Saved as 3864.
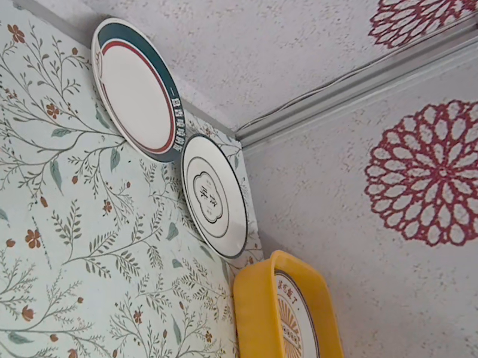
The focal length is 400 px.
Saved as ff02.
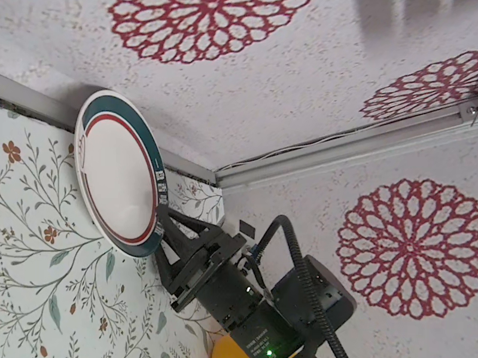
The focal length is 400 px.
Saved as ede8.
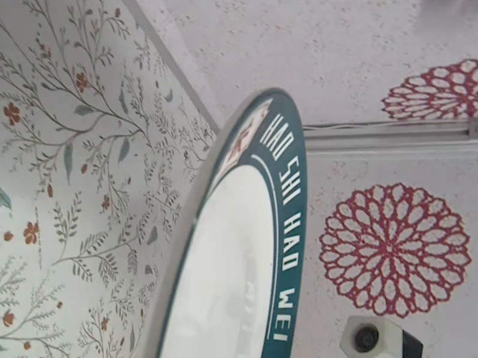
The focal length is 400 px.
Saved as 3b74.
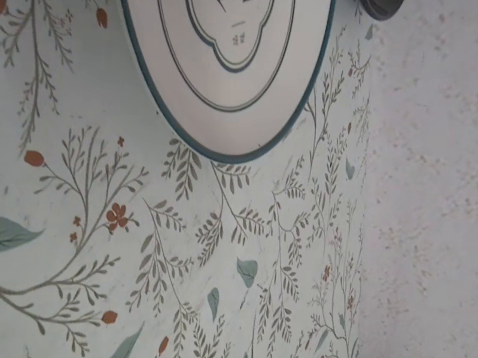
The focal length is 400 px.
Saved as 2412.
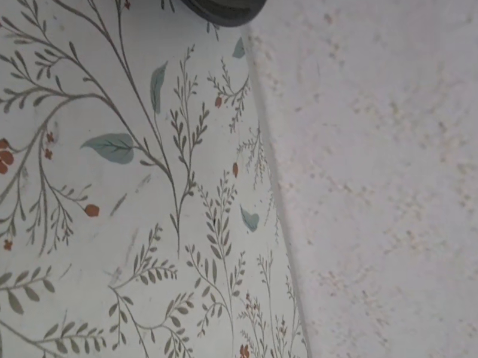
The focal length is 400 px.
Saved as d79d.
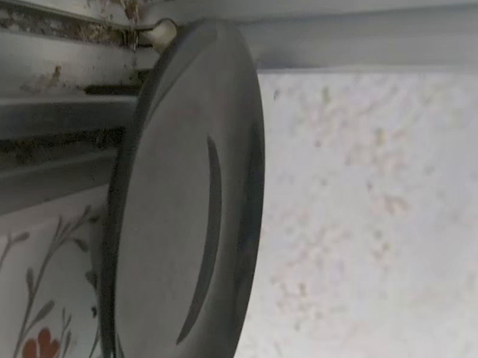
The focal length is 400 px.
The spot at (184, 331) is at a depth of 17 centimetres.
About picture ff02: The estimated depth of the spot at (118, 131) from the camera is 47 centimetres.
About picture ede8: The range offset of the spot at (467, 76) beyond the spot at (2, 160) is 40 centimetres.
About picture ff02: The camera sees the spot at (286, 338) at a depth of 43 centimetres.
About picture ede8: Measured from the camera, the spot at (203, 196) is 9 centimetres away.
